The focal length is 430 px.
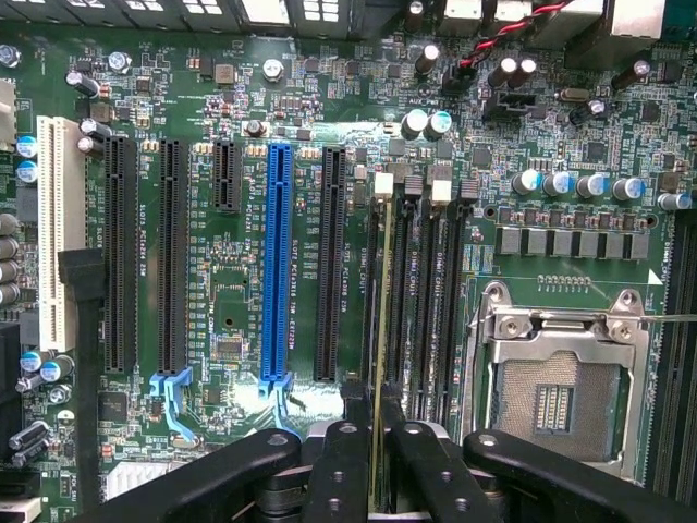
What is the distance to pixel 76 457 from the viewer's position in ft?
0.55

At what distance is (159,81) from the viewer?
0.537 feet

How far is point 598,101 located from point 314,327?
13.7cm

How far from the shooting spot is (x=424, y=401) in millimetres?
174

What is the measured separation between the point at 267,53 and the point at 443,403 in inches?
6.10

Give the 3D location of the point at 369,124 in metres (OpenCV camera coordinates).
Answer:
(0.009, -0.055, 0.167)

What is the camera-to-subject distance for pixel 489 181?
17.0cm

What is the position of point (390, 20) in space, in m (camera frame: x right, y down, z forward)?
(0.017, -0.095, 0.164)

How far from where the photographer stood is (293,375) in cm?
17.5

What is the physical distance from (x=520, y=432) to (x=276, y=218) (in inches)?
5.19

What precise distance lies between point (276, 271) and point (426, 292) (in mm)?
60

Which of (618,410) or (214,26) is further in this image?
(618,410)

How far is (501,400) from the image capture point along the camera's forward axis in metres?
0.17

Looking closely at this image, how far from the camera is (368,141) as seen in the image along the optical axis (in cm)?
16.8

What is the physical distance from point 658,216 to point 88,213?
229 millimetres

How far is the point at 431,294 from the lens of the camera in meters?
0.17

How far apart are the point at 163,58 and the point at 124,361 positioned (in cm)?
11.8

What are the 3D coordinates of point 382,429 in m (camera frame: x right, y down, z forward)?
(0.010, 0.045, 0.118)

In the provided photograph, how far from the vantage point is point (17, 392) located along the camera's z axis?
16.7 cm

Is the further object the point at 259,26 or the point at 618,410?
the point at 618,410
